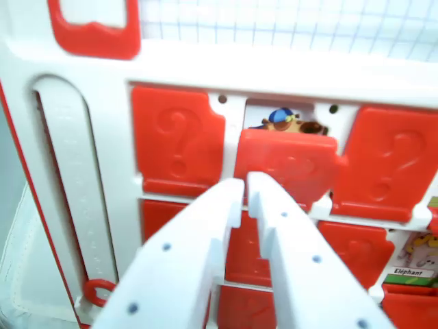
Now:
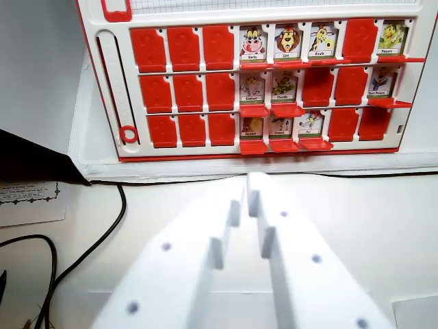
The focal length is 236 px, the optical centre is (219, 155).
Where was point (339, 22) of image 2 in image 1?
out of view
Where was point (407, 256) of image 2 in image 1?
out of view
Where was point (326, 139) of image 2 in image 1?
out of view
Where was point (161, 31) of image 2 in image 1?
[224, 100]
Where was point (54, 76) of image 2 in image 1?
out of view
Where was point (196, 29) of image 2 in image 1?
[334, 111]
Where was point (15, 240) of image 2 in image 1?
out of view
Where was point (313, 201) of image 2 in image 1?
out of view
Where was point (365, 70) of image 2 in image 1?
out of view
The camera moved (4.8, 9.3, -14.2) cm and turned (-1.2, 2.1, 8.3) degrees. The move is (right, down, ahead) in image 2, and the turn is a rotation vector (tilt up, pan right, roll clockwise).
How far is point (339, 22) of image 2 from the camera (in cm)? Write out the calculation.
Match in image 1: out of view, so can't triangulate
Depth ≈ 20.8 cm
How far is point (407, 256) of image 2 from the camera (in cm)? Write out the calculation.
Match in image 1: out of view, so can't triangulate
Depth ≈ 24.0 cm
